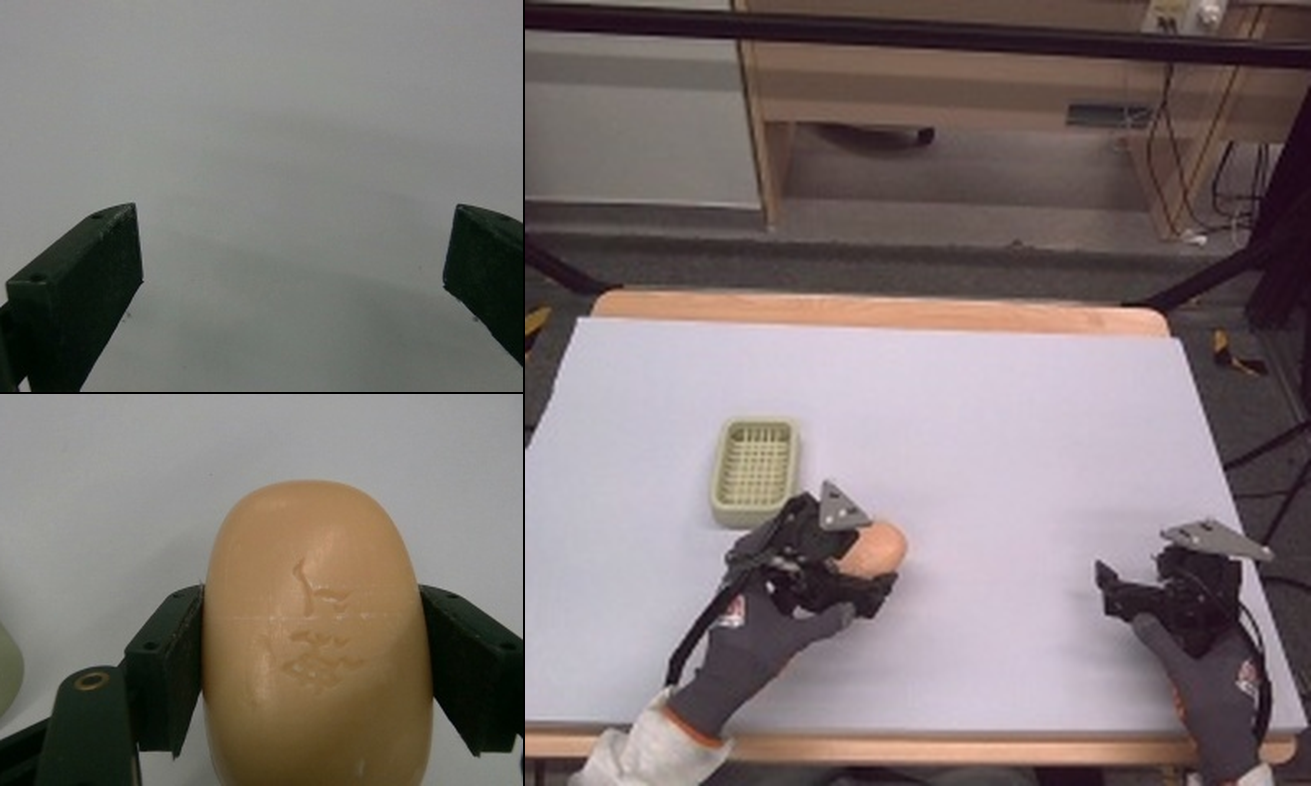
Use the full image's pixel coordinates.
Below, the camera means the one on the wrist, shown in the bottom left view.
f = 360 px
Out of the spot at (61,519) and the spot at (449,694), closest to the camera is the spot at (449,694).
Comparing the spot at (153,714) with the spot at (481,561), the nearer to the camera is the spot at (153,714).
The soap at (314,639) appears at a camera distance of 7.6 cm.
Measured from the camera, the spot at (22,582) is 16.1 cm away.
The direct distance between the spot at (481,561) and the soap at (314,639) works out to 13.2 cm.
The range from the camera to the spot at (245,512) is 9.2 cm.
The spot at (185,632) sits 7.8 cm from the camera.
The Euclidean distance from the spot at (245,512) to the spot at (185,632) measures 3.5 cm.
